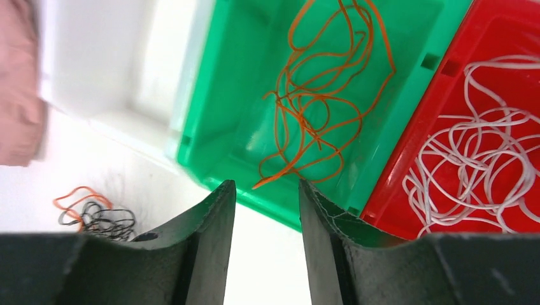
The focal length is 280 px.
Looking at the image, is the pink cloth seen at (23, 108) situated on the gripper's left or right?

Left

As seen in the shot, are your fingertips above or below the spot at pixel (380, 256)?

Above

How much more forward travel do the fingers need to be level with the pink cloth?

14.3 cm

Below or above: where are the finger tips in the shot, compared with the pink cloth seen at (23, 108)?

Below

